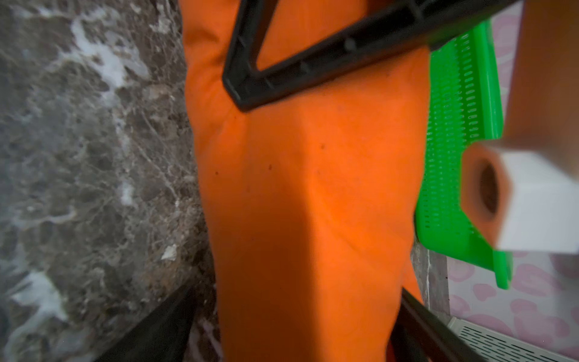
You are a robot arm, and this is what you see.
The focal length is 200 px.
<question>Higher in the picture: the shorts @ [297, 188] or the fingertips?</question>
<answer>the shorts @ [297, 188]</answer>
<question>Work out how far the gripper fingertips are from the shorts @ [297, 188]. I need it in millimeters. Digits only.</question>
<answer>60</answer>
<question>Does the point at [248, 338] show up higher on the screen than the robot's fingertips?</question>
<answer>no</answer>
